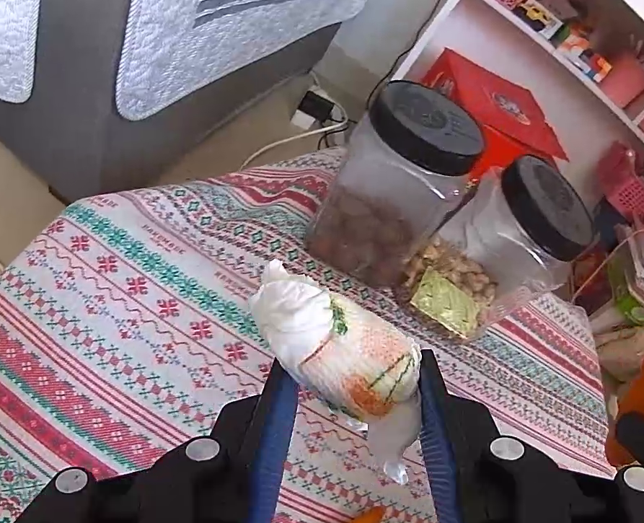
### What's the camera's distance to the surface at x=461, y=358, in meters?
0.396 m.

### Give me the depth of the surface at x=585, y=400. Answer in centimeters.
44.5 cm.

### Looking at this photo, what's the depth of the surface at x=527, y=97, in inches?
36.6 in.

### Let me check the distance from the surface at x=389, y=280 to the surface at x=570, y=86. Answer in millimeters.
928 mm.

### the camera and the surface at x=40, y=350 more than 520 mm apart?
Nope.

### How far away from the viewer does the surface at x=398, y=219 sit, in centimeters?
33.8 cm.

